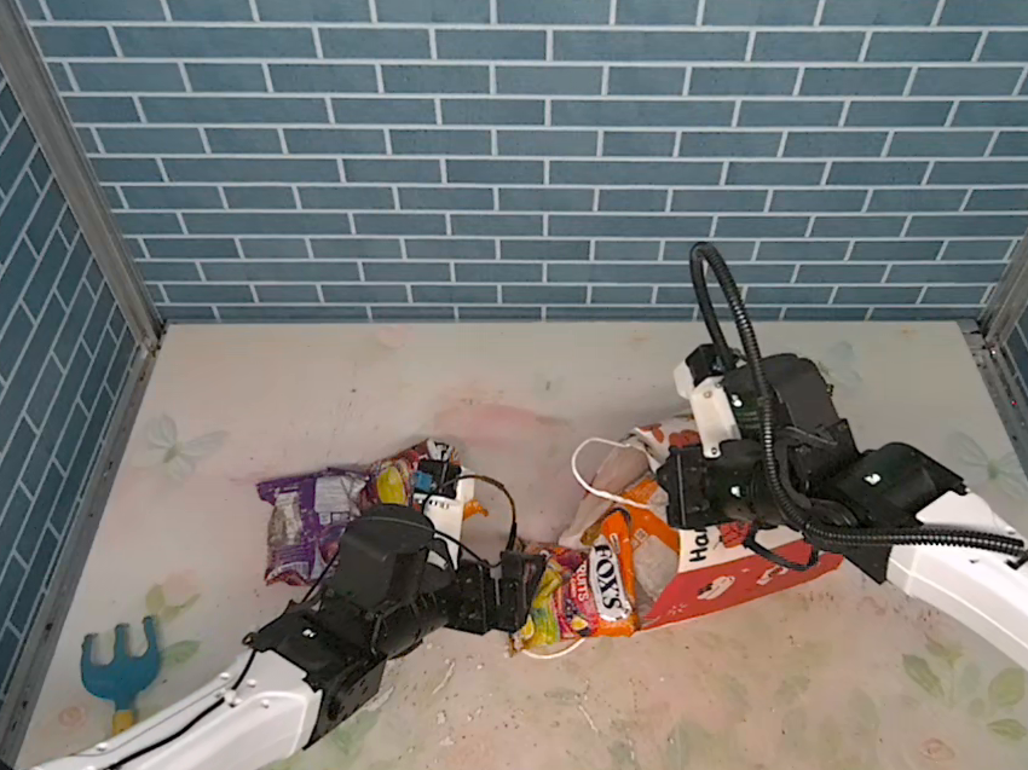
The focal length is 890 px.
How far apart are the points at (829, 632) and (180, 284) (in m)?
0.96
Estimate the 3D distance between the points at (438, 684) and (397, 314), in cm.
55.9
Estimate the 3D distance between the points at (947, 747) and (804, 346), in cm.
54.8
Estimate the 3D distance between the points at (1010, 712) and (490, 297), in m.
0.80
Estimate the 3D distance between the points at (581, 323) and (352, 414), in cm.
34.3
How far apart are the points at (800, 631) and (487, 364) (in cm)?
54.0
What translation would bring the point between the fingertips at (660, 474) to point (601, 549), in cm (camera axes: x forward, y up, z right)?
11.8, -8.8, -4.7
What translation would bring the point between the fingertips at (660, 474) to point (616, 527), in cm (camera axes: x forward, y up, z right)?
14.3, -6.9, -2.9
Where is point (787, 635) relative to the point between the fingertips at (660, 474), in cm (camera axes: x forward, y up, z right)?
12.7, -18.2, 15.3
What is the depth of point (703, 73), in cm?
99.2
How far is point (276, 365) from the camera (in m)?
1.22
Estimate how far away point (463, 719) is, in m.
0.89
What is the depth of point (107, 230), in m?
1.14
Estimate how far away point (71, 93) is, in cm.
101.6
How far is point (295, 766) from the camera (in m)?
0.86
